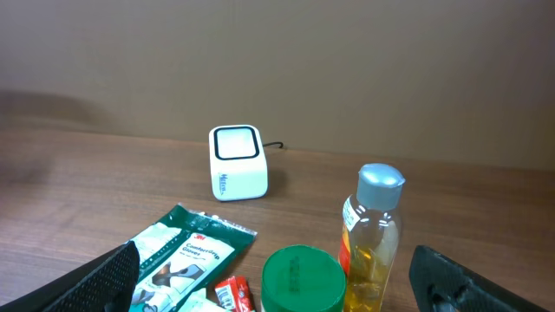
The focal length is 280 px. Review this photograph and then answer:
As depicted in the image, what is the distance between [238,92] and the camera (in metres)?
0.61

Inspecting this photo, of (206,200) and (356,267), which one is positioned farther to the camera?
(206,200)

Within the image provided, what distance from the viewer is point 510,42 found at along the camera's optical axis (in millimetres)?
480

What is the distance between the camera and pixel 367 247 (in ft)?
0.71

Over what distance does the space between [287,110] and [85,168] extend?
42.2 cm

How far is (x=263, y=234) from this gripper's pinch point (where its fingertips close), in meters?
0.30

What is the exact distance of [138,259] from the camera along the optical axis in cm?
9.7

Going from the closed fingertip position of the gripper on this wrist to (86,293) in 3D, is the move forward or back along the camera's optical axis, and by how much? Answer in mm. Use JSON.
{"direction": "back", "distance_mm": 26}

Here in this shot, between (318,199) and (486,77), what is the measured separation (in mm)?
387

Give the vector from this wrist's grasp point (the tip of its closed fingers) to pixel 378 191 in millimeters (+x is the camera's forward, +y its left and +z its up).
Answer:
(106, -75, 9)

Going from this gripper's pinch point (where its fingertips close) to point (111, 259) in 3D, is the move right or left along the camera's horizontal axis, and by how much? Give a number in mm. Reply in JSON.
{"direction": "left", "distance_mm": 46}

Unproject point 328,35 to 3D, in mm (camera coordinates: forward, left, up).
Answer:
(528, -101, 227)

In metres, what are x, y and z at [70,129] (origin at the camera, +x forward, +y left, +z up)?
(0.741, 0.542, 0.069)

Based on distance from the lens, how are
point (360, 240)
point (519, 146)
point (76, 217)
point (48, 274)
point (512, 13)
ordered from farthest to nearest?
point (519, 146)
point (512, 13)
point (76, 217)
point (48, 274)
point (360, 240)

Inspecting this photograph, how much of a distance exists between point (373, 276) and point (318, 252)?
47 mm

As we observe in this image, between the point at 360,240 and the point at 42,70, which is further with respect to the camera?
the point at 42,70

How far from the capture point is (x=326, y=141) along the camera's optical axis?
62.4 centimetres

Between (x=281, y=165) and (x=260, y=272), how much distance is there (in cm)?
27.3

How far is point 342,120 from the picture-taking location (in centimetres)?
59.6

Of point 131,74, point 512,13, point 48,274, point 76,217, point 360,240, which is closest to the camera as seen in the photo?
point 360,240

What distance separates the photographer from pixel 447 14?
0.48 m

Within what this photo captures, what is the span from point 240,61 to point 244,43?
36mm

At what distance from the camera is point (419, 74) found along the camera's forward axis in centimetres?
52.9

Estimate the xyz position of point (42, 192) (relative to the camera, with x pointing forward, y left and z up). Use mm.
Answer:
(468, 392, -63)

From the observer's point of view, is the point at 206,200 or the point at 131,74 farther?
the point at 131,74

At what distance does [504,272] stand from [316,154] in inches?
14.44

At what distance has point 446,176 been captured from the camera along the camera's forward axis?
1.742ft
